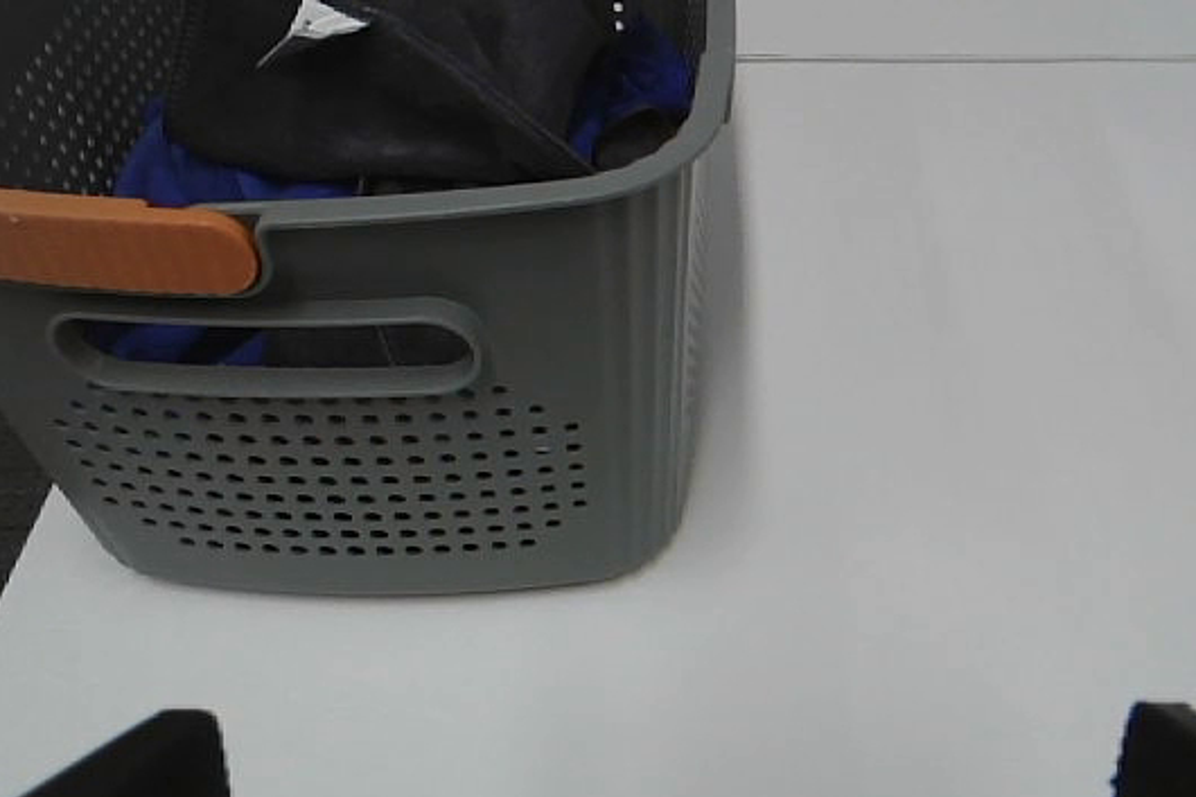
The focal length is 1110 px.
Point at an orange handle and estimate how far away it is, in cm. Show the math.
Position in the image: (102, 238)
Endpoints: (101, 289), (110, 197)
Size in pixels = √((110 - 101)² + (289 - 197)²) = 92 px
Real size ≈ 2.5 cm
Distance from the camera = focal length · real size / size in pixels = 1110 · 2.5 / 92 = 30.2 cm
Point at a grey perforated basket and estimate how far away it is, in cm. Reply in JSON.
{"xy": [387, 475], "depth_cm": 36.9}
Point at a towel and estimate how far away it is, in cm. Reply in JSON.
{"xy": [418, 93], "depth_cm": 43.2}
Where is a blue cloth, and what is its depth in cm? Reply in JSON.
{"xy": [170, 159], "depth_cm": 46.6}
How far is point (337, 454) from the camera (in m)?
0.360
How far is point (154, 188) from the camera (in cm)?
46.1
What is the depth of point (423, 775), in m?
0.389
